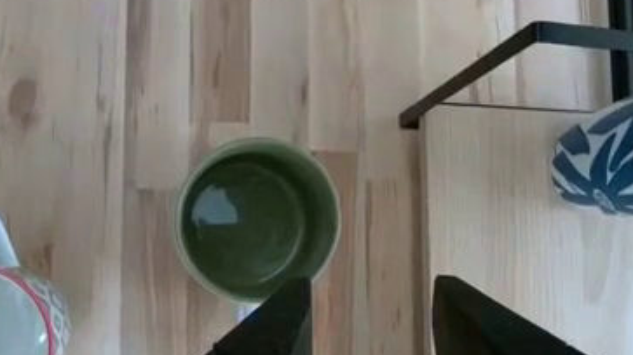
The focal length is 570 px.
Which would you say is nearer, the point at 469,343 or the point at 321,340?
the point at 469,343

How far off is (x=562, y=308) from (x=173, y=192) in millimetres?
296

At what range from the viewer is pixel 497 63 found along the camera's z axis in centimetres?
30.8

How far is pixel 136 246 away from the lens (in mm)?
387

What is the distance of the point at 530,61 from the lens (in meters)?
0.483

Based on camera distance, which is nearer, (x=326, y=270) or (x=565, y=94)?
(x=326, y=270)

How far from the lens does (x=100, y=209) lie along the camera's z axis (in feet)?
1.262

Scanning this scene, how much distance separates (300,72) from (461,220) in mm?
162

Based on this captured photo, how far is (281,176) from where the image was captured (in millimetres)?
397

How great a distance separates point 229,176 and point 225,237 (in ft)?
0.141

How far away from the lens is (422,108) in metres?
0.401

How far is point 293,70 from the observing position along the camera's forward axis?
43.1cm

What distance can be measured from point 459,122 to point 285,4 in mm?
159

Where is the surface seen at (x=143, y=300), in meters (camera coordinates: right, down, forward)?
(-0.118, 0.084, 0.384)

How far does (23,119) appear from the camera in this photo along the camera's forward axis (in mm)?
380

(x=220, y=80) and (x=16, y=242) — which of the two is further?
(x=220, y=80)

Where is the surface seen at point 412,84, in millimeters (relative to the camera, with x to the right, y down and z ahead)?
(77, -74, 453)

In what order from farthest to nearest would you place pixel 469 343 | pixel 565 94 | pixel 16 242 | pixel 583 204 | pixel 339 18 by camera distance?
pixel 565 94 > pixel 339 18 > pixel 583 204 > pixel 16 242 > pixel 469 343

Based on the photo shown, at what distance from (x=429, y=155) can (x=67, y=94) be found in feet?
0.832

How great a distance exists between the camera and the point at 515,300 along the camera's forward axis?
40.3 centimetres

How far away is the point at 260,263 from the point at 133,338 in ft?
0.327

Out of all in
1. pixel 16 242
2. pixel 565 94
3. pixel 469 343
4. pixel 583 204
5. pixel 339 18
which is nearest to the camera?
pixel 469 343

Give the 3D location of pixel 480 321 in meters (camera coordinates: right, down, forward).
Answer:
(0.024, 0.021, 0.083)
